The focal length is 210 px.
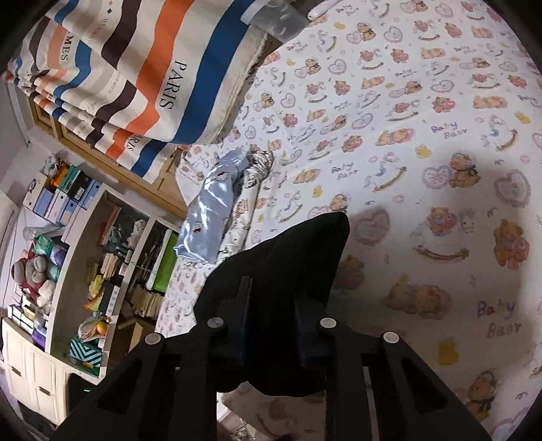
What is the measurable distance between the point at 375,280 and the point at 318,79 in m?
0.37

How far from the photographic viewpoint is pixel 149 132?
45.4cm

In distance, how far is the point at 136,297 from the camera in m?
1.17

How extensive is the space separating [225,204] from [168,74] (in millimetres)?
342

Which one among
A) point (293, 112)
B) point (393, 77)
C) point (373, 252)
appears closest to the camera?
point (373, 252)

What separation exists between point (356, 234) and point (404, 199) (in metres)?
0.05

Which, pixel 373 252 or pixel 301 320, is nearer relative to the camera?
pixel 301 320

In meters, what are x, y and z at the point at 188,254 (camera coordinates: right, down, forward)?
(-0.172, 0.052, 0.407)

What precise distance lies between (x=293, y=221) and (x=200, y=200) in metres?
0.26

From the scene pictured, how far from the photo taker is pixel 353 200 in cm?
19.4

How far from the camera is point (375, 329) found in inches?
4.79

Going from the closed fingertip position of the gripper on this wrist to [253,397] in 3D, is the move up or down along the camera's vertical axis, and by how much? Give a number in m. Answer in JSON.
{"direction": "down", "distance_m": 0.142}

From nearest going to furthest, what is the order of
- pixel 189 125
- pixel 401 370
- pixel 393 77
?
pixel 401 370
pixel 393 77
pixel 189 125

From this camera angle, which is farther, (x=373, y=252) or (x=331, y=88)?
(x=331, y=88)

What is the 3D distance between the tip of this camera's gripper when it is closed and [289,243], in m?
0.03

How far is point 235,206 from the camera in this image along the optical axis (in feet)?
1.31

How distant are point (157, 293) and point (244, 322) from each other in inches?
59.17

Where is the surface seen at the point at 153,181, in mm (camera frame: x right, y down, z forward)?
(-481, -193, 737)

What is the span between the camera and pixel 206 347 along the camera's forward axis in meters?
0.06

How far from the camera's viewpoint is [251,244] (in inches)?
12.88

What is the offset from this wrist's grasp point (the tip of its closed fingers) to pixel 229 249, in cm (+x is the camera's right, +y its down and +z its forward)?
(-6.9, -0.4, 20.1)

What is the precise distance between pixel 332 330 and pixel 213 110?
0.50m

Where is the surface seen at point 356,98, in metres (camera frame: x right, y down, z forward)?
(0.144, -0.219, 0.277)

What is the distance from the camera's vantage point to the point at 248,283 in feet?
0.36

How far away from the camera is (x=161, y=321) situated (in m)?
0.53

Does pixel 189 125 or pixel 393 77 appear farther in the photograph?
pixel 189 125

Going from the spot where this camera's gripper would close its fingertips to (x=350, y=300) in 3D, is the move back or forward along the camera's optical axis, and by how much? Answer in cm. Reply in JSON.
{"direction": "forward", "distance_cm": 2.0}
